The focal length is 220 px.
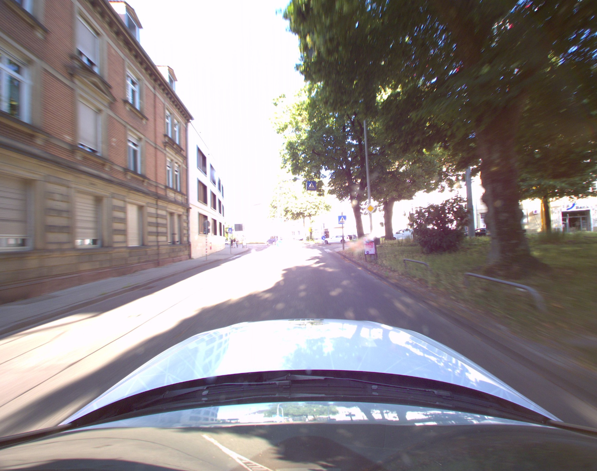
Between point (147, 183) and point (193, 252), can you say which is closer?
point (147, 183)

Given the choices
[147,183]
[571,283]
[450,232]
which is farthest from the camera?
[147,183]

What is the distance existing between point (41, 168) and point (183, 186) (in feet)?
32.7

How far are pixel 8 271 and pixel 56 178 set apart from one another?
320 centimetres

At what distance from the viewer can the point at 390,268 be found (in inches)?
335

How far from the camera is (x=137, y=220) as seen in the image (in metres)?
12.0

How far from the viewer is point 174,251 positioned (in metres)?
15.3

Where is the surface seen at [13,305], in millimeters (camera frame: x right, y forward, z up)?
(-7372, 5695, -1802)

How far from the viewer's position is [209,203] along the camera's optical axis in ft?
78.8

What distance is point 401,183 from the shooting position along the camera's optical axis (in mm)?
16945

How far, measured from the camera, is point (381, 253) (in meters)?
12.9

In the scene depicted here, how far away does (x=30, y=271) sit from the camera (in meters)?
6.61

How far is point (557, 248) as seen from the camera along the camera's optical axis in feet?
23.7

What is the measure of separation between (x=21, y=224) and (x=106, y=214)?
3100 mm

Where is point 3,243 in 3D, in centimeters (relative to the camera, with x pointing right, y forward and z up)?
(-840, 628, -26)

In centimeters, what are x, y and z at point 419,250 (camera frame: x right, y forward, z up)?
(600, 1145, -84)

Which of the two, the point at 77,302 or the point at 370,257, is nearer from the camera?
the point at 77,302

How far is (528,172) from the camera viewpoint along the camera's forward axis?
783 centimetres

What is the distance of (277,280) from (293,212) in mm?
42563

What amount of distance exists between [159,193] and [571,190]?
83.4 ft

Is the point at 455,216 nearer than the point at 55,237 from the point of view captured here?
No

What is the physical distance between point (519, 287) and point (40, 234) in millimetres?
12885

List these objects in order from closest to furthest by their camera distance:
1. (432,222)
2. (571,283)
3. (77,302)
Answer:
(571,283), (77,302), (432,222)
